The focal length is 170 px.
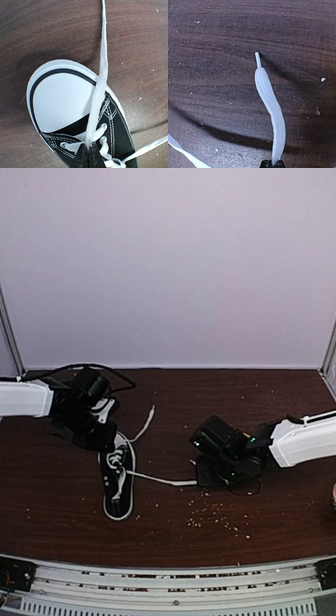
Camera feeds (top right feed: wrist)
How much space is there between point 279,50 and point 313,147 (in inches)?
3.24

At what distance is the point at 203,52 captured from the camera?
15.4 centimetres

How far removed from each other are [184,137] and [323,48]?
152 millimetres

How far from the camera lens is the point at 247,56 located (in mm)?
140

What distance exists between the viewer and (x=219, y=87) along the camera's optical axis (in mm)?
146

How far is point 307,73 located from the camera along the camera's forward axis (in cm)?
12.5

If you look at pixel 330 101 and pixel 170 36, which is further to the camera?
pixel 170 36

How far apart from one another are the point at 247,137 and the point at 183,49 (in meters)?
0.107

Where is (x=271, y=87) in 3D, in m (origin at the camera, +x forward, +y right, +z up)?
(0.133, 0.015, -0.003)

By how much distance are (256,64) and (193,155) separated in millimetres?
107

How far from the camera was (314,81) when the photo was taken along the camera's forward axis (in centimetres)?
12.3

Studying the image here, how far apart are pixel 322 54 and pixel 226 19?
92 mm

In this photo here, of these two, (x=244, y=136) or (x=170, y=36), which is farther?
(x=170, y=36)

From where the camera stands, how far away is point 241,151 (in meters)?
0.137

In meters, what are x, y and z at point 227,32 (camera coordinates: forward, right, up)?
(0.148, -0.023, 0.046)

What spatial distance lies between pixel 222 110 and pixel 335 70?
99 millimetres

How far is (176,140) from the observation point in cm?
15.8

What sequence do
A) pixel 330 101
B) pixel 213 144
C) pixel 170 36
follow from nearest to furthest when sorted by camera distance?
pixel 330 101 → pixel 213 144 → pixel 170 36

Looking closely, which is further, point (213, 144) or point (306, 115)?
point (213, 144)

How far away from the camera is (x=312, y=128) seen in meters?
0.121

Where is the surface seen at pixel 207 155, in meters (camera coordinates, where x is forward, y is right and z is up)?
(0.146, -0.043, -0.067)

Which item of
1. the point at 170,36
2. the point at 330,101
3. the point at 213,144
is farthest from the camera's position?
the point at 170,36

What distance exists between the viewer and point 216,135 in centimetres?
14.4
